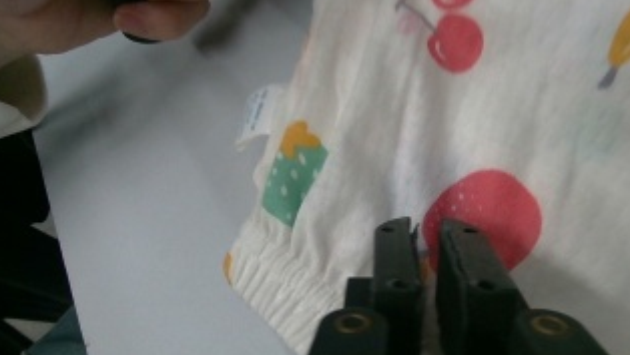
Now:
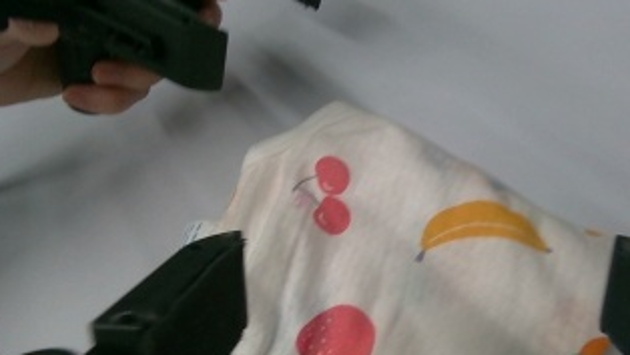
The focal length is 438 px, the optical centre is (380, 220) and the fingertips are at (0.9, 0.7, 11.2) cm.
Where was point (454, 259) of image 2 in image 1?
out of view
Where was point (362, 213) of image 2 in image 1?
[502, 31]
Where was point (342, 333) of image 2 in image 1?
[485, 212]
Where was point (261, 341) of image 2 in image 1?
[373, 228]
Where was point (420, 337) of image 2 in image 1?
[614, 204]
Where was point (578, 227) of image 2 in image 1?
out of view
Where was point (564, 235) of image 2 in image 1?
out of view
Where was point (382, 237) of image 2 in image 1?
[535, 64]
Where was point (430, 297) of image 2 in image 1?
[628, 141]
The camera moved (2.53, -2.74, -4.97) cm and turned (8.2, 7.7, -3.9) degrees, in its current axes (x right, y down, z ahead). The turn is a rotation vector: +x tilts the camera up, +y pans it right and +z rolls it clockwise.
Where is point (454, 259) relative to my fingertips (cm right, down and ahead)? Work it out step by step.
Match in image 1: out of view, so can't triangulate
Estimated depth: about 15.6 cm
Right of the camera = (x - centre x) * depth / focal length = (454 - 380) * 15.6 / 438 = 2.6 cm
Down from the camera = (y - centre y) * depth / focal length = (259 - 220) * 15.6 / 438 = 1.4 cm
From the fingertips = (right, down, depth) - fingertips = (2.6, 1.4, 15.6) - (0.9, 0.7, 11.2) = (1.7, 0.7, 4.4) cm
Would the fingertips close on that exact spot? no
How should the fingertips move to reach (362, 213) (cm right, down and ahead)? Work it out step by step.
Match in image 1: (502, 31)
Lens distortion: small
With the camera's turn undone = (502, 31) rotated by (-8.2, -7.7, 3.9) degrees = (446, 112)
Shift in y = 112 - 213 = -101 px
Pixels from centre = 112 - 220 = -108 px
Depth = (focal length * move down - pixels from centre * move ahead) / shift = (438 * (-2.74) - (-108) * (-4.97)) / (-101) = (-1200.12 - 536.76) / (-101) = -1736.88 / (-101) = 17.2 cm
Right of the camera = (x - centre x) * depth / focal length = (362 - 380) * 17.2 / 438 = -0.7 cm
Down from the camera = (y - centre y) * depth / focal length = (213 - 220) * 17.2 / 438 = -0.3 cm
From the fingertips = (right, down, depth) - fingertips = (-0.7, -0.3, 17.2) - (0.9, 0.7, 11.2) = (-1.6, -1.0, 6.0) cm
Would the fingertips close on that exact spot? no
